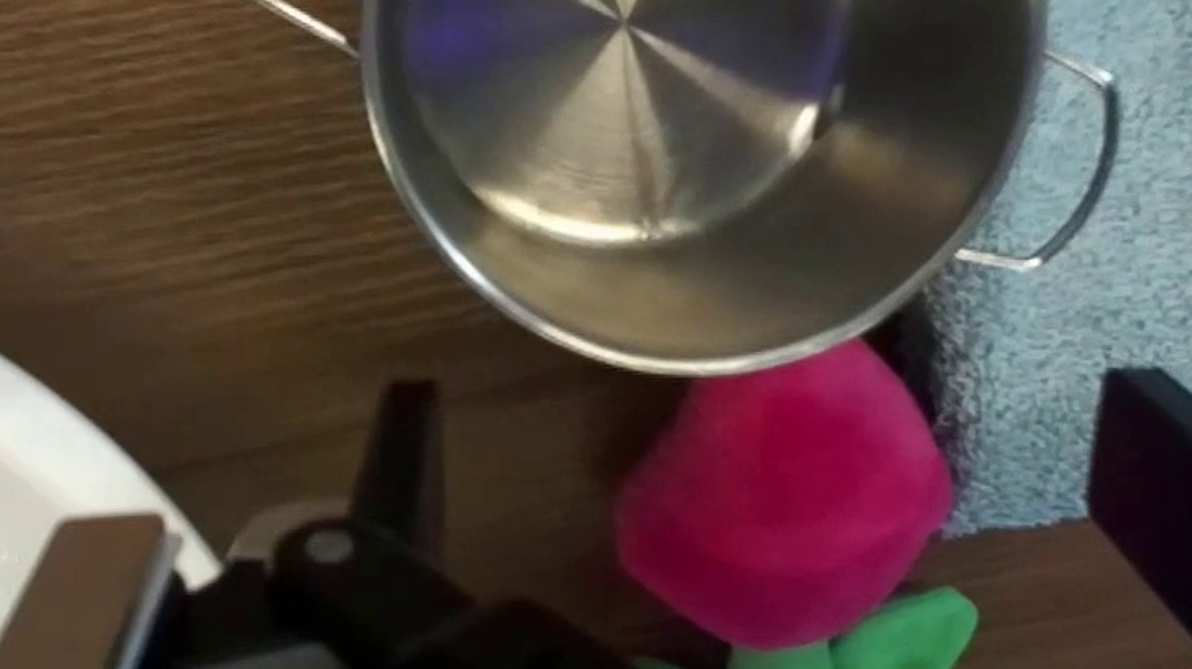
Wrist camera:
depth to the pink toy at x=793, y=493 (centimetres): 21
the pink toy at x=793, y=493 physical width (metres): 0.05
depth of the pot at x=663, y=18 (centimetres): 23
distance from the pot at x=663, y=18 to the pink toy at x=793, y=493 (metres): 0.09
